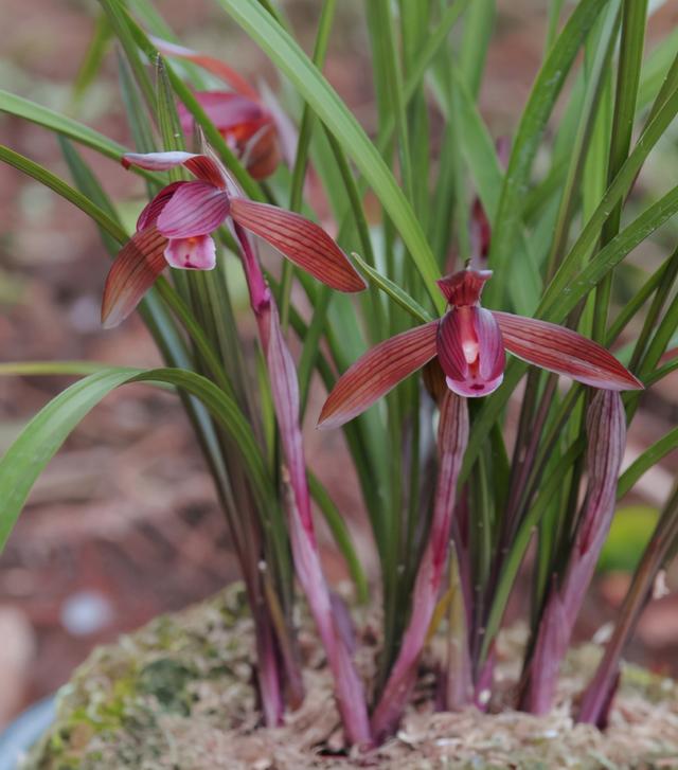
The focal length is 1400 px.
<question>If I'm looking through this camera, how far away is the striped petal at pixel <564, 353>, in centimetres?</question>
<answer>22.5</answer>
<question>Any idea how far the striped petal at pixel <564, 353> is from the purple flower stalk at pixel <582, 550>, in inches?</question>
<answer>2.1</answer>
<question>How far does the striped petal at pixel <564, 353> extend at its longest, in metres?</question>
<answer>0.027</answer>
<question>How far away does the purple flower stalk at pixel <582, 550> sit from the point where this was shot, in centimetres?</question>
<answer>26.5</answer>
